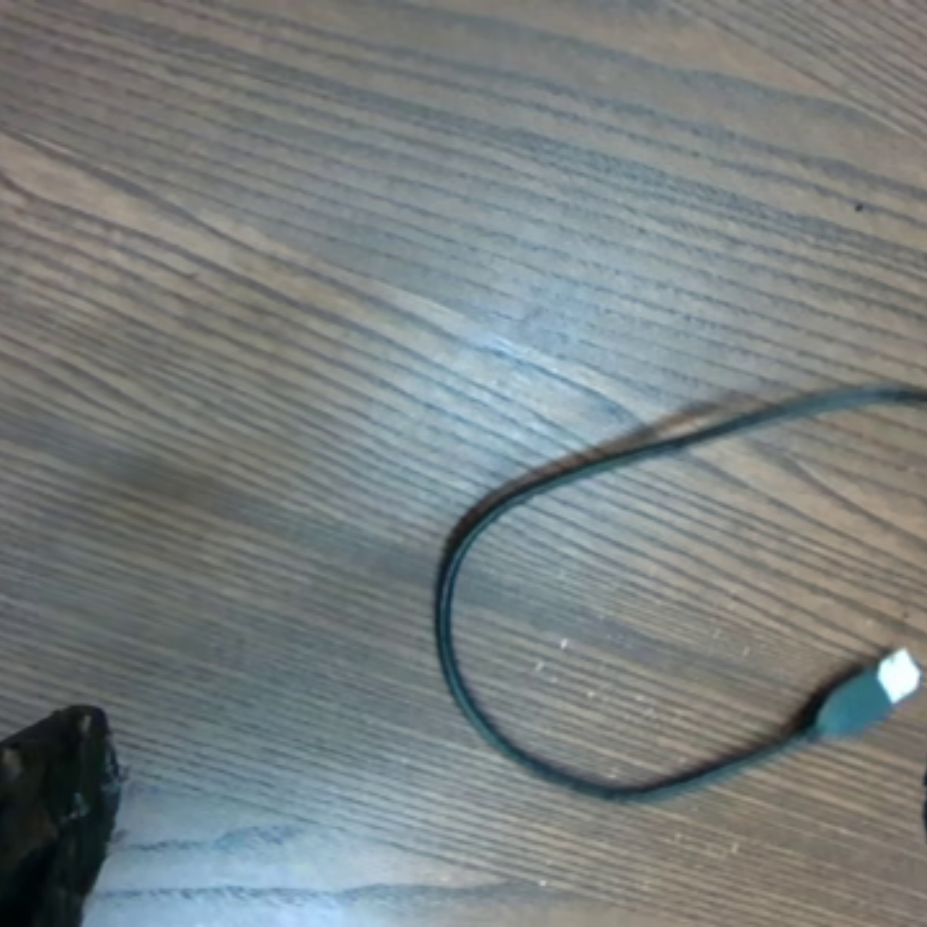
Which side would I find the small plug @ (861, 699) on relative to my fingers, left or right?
right

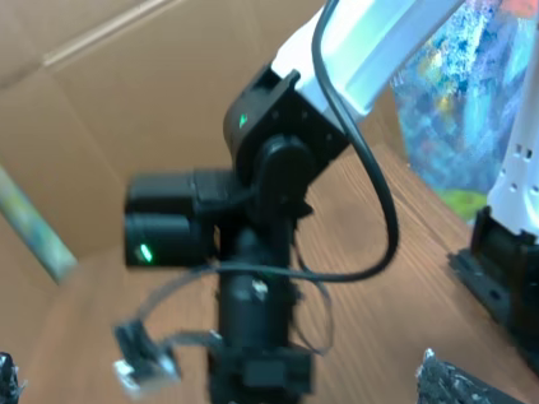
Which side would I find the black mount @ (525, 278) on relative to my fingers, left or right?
right

